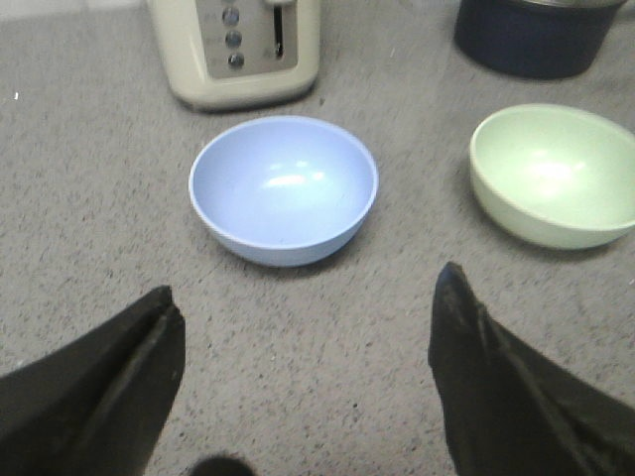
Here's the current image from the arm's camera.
Could you tell me the width of the blue bowl located at x=284, y=189 (cm)?
12.7 cm.
Not the pixel distance, the real one: how far is the blue bowl located at x=284, y=189 from the bare worktop located at x=298, y=376 (cm)?
15.1 cm.
How far from the camera would you say the bare worktop located at x=298, y=376 is (cm)?
30.3 cm.
The blue bowl located at x=284, y=189 — depth (cm)?
39.2 cm.
